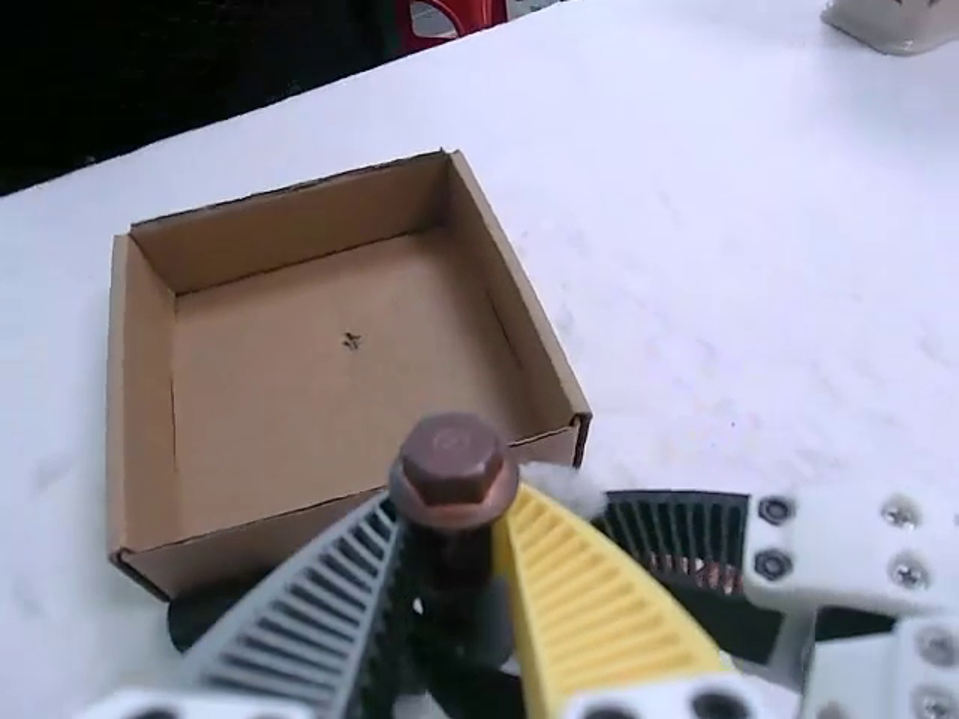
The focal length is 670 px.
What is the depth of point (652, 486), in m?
0.241
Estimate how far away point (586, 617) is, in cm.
8.7
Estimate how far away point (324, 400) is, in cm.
27.6
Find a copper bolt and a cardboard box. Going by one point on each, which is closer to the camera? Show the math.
Copper bolt: pixel (454, 475), depth ≈ 10.2 cm
Cardboard box: pixel (291, 322), depth ≈ 30.3 cm
Depths: 10.2 < 30.3
Closer: copper bolt
